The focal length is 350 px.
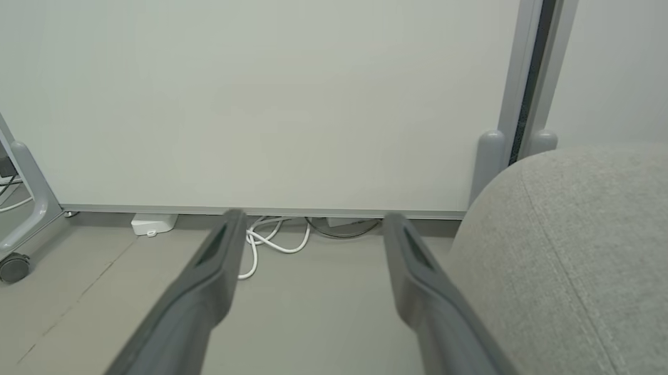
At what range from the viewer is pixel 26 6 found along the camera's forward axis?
1.841 feet

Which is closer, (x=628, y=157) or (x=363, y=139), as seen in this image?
(x=628, y=157)

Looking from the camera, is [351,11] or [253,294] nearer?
[351,11]

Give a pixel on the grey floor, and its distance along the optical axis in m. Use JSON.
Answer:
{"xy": [306, 348], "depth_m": 0.528}

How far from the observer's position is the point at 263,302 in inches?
23.99

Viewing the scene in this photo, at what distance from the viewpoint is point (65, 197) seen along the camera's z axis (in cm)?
78.5

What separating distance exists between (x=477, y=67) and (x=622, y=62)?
0.198 meters

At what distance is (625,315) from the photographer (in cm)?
15.6

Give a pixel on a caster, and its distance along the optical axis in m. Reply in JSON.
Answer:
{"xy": [12, 267], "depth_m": 0.676}

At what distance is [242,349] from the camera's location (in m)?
0.531

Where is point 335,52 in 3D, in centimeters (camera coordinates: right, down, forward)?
(0.1, -20.8, 54.8)

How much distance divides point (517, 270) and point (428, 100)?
39.9 cm

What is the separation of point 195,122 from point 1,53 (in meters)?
0.393

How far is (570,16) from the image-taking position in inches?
19.02

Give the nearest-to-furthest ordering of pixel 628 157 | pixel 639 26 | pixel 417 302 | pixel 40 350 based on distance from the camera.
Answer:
pixel 417 302, pixel 628 157, pixel 639 26, pixel 40 350

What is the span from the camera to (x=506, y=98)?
554 mm

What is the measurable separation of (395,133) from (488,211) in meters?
0.332

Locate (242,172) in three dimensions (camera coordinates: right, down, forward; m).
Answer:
(-0.181, -0.029, 0.684)

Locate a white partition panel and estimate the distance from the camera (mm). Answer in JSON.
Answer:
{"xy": [234, 77], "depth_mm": 587}

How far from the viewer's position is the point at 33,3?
1.827ft
